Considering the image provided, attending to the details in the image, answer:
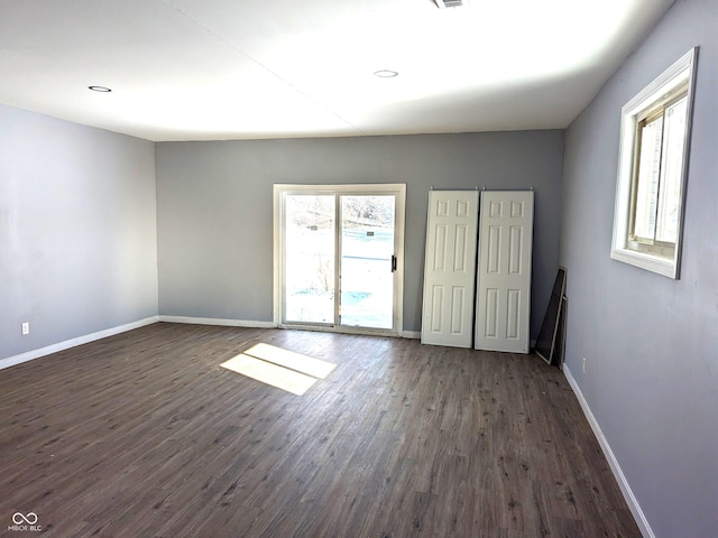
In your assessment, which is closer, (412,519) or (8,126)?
(412,519)

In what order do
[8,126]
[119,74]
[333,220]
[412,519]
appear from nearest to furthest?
[412,519], [119,74], [8,126], [333,220]

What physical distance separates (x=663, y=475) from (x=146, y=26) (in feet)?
11.0

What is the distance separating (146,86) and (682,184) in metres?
3.71

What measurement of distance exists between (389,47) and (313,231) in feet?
12.0

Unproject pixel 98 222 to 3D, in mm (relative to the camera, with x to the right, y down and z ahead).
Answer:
(-3070, -548, 5816)

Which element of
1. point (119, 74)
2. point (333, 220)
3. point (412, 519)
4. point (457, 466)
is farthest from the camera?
point (333, 220)

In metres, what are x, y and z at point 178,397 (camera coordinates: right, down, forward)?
(-1.48, 1.05, 4.05)

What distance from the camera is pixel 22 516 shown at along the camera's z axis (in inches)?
94.0

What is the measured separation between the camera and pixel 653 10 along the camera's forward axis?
2383mm

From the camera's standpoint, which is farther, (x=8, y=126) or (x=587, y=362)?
(x=8, y=126)

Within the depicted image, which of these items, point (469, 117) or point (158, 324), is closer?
point (469, 117)

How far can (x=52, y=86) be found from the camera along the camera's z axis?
12.9ft

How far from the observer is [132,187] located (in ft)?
21.0

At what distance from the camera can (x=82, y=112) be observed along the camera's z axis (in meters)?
4.89

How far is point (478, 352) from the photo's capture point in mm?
5594

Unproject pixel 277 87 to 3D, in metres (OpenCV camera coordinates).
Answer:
(-0.64, -1.43, 3.91)

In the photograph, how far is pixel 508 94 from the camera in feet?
13.3

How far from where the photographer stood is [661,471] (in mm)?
2129

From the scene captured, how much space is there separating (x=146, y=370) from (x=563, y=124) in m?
4.96

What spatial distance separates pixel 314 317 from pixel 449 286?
1868 millimetres

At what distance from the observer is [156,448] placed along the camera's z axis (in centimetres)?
313

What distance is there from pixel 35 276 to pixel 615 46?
5422 millimetres
